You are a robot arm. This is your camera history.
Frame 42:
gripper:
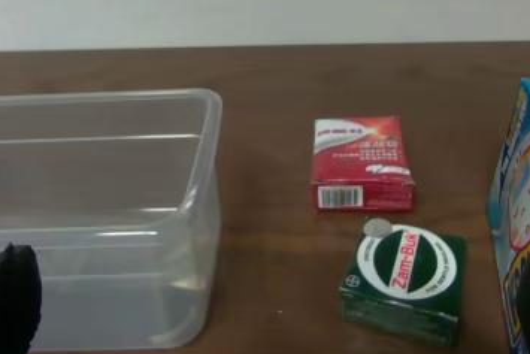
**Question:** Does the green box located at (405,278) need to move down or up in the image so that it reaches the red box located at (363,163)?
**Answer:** Up

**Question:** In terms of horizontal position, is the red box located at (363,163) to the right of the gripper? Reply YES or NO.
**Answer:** YES

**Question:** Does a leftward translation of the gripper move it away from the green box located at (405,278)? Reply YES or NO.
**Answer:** YES

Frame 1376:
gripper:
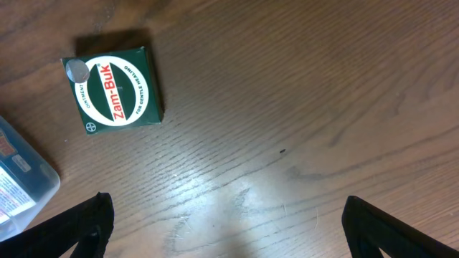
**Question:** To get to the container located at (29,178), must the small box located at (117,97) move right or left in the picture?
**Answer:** Left

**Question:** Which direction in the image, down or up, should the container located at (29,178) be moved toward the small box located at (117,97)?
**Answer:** Up

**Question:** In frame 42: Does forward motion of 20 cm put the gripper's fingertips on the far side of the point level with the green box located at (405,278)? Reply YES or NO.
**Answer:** YES

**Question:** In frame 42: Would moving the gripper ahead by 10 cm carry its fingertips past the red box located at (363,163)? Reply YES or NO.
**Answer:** NO

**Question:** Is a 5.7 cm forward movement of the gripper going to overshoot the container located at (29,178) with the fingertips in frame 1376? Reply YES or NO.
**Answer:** NO

